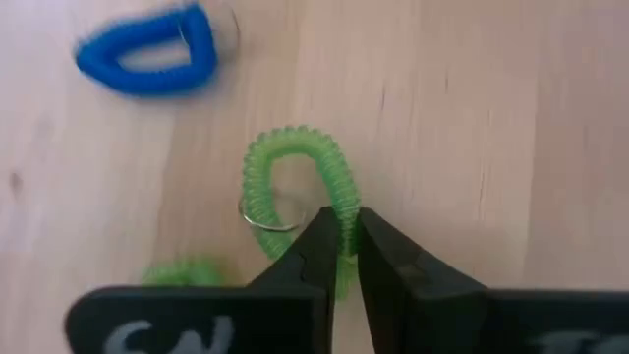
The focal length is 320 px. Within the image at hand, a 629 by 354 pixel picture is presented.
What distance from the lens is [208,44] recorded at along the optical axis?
12.4 centimetres

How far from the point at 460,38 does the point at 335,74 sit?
0.052 m

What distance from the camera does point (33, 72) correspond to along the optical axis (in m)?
0.136

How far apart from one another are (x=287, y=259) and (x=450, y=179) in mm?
79

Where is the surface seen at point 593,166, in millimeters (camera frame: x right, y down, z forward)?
(105, -4, 120)

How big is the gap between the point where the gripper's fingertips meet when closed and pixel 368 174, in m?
0.027

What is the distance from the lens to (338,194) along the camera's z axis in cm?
10.9

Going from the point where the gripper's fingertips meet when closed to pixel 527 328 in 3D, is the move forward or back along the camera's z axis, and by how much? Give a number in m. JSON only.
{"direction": "back", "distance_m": 0.074}

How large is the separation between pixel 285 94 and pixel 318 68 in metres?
0.017

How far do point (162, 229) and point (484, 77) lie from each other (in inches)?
5.53

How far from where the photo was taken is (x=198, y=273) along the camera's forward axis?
0.120 metres

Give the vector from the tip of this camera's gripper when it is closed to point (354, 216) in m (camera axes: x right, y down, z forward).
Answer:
(0.003, -0.005, -0.003)

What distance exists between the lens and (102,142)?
0.131 metres

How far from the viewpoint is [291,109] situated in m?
0.128

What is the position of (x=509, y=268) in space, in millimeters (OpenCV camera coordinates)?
(73, 34, 118)

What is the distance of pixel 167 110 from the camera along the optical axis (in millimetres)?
131

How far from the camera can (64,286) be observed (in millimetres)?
127

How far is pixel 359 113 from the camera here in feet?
0.416

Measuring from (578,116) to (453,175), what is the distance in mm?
53

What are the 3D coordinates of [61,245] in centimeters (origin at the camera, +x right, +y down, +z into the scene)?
(-10.3, 2.8, 12.9)

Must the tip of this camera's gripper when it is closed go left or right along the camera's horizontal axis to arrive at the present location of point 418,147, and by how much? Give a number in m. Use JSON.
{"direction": "right", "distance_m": 0.030}

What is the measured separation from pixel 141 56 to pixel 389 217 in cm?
12.1
